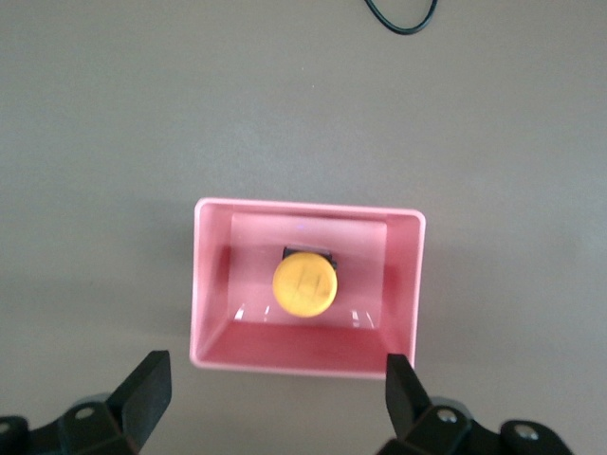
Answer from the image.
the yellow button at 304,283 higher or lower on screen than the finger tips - higher
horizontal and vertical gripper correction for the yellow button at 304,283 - 1 centimeter to the right and 2 centimeters up
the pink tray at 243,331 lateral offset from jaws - 4 centimeters to the left
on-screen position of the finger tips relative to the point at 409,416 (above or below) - above
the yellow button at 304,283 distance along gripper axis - 6 centimeters
